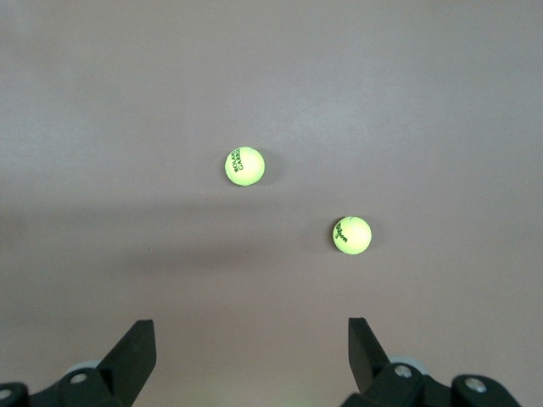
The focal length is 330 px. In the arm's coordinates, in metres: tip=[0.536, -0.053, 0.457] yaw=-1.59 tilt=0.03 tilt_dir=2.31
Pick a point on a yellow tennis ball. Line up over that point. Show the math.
Yellow tennis ball: pixel (243, 167)
Going straight down, the gripper lands at: (270, 202)
Gap right in the image: about -0.042 m
Gap up in the image: about 0.068 m
Image right, in the arm's axes = (cos(yaw), sin(yaw)) = (cos(-1.59), sin(-1.59)) = (-0.019, -1.000)
Image up, in the arm's axes = (-sin(yaw), cos(yaw)) = (1.000, -0.019)
Move = gap right * image right + gap up * image up = -0.042 * (-0.019, -1.000) + 0.068 * (1.000, -0.019) = (0.069, 0.041) m
New position = tip + move = (0.536, -0.053) + (0.069, 0.041) = (0.605, -0.012) m
Distance to move = sqrt(0.069^2 + 0.041^2) = 0.080 m
Lined up before moving (within 0.02 m)? 0.080 >= 0.02, so no
